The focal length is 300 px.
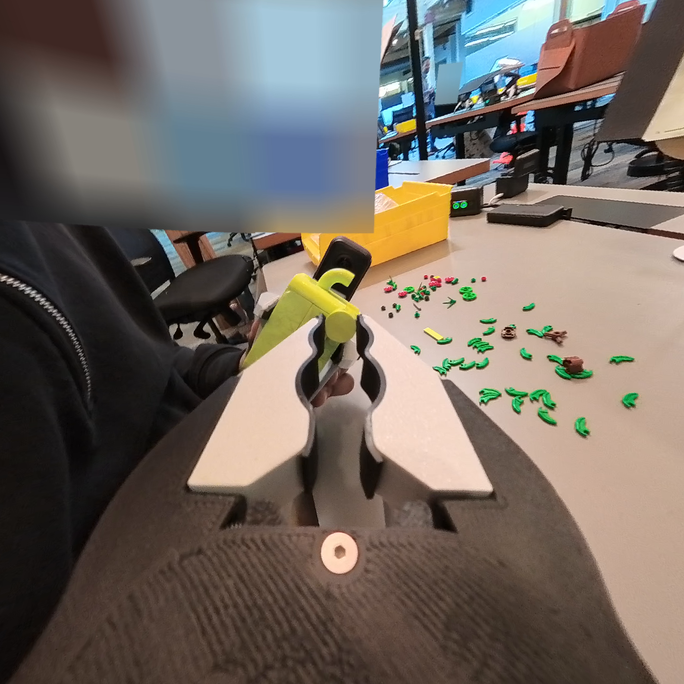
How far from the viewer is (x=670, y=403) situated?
24.1 centimetres

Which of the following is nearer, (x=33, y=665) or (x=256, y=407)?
(x=33, y=665)

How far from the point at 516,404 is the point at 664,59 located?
1.440ft

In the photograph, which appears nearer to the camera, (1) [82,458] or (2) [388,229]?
(1) [82,458]

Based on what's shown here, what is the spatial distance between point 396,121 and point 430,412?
5.825m

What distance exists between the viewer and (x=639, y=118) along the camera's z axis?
366 millimetres

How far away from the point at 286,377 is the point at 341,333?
0.061 metres

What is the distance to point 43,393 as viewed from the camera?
0.147 m

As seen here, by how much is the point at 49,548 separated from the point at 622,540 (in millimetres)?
310

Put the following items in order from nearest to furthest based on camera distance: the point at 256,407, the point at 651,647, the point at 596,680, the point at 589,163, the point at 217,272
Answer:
1. the point at 596,680
2. the point at 256,407
3. the point at 651,647
4. the point at 217,272
5. the point at 589,163

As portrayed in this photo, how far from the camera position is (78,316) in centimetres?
19.8

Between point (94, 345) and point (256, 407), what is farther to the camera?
point (94, 345)

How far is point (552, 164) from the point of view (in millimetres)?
2897

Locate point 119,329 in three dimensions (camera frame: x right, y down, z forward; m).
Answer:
(-0.172, -0.010, 0.233)

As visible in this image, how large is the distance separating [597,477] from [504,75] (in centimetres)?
302.5

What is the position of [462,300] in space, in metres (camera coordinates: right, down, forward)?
(0.178, -0.060, 0.442)

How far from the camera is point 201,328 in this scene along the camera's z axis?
51.18 inches

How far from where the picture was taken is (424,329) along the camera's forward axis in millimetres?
403

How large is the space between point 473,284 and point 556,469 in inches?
12.30

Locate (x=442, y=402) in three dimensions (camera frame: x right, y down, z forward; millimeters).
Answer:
(29, 17, 85)

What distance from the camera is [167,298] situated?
1.258 m

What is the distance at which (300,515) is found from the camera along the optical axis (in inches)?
10.17

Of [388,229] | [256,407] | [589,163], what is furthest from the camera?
[589,163]
